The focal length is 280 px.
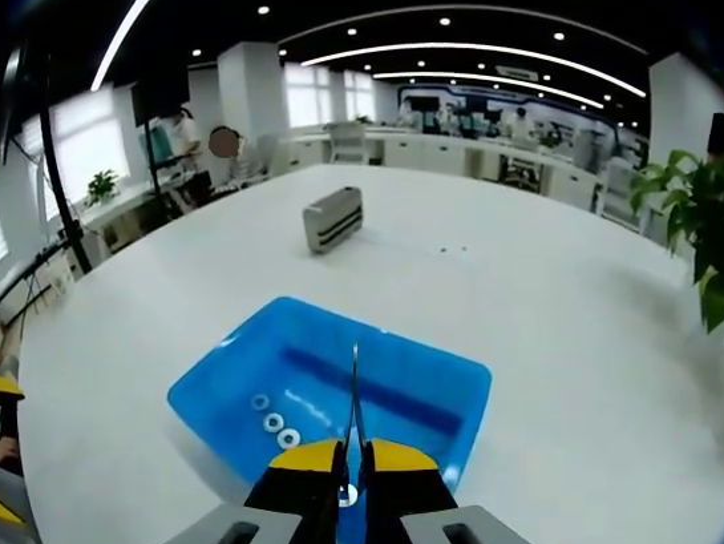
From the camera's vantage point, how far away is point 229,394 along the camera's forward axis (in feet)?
0.580

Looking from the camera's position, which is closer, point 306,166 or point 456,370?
point 456,370

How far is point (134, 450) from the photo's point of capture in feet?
0.442

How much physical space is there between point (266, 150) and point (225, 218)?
6.399 feet

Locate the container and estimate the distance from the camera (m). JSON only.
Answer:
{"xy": [435, 395], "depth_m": 0.171}

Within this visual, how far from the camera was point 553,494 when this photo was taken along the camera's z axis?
4.26 inches

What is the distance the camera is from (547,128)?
4.086 metres

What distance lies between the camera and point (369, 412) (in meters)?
0.181

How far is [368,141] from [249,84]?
207.7 cm

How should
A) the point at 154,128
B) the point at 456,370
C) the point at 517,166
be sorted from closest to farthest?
the point at 456,370 < the point at 154,128 < the point at 517,166

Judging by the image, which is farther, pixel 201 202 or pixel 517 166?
pixel 517 166

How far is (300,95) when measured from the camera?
15.511 ft

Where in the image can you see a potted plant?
(720,244)

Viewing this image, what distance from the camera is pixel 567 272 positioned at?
0.344 metres

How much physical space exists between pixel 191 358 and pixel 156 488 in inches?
5.31

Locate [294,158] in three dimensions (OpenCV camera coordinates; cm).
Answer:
(-83.8, -145.2, 330.1)

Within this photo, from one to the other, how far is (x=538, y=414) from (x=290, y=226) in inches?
18.40

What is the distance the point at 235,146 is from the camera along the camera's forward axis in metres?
1.803

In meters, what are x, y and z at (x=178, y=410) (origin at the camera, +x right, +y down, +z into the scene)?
(-0.110, 0.080, 0.127)
